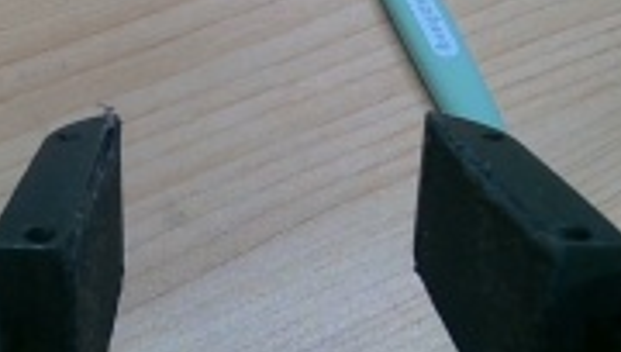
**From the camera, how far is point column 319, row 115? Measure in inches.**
About 7.6 in

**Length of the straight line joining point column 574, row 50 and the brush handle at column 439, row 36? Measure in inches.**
About 1.6 in

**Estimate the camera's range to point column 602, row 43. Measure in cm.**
About 21.8 cm

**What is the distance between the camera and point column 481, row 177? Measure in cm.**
About 9.0 cm

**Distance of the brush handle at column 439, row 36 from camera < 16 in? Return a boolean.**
True

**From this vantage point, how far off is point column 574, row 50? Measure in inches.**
About 8.5 in

